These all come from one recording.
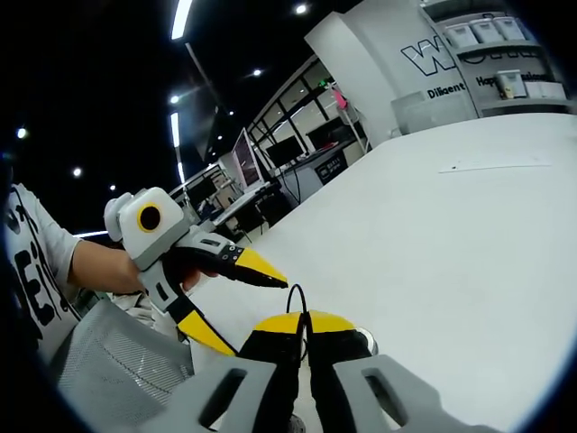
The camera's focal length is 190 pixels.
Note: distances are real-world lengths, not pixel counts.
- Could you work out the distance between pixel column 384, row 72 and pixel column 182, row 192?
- They're about 516 centimeters apart.
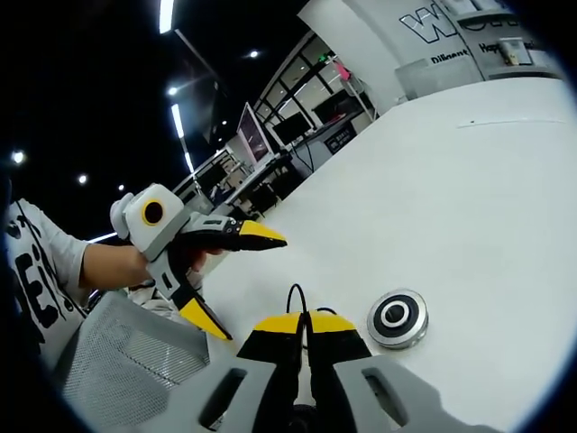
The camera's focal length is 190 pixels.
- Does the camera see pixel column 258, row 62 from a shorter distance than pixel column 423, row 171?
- no
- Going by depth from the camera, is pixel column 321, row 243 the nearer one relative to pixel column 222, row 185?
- yes
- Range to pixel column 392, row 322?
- The depth is 10 centimeters.
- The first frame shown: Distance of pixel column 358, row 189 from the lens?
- About 49 centimeters from the camera.
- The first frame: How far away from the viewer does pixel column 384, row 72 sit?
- 161 centimeters, roughly.
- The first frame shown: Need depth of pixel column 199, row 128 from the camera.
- That's 73 centimeters.
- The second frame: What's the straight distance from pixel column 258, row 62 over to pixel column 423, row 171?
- ~398 centimeters
